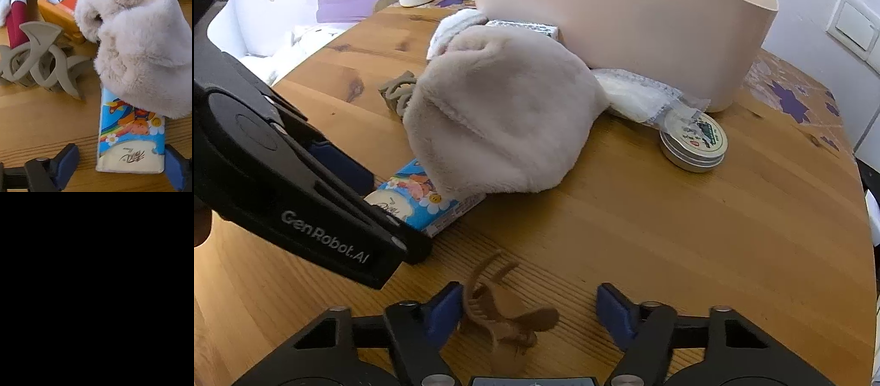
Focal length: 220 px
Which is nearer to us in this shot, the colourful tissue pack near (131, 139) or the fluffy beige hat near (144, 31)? fluffy beige hat
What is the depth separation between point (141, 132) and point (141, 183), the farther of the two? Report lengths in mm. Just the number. 27
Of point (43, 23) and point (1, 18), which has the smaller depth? point (43, 23)
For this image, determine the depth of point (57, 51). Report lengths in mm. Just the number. 163
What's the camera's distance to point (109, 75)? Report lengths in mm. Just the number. 115
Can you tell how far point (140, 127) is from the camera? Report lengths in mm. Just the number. 127
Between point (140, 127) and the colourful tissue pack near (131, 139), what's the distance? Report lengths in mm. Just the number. 9
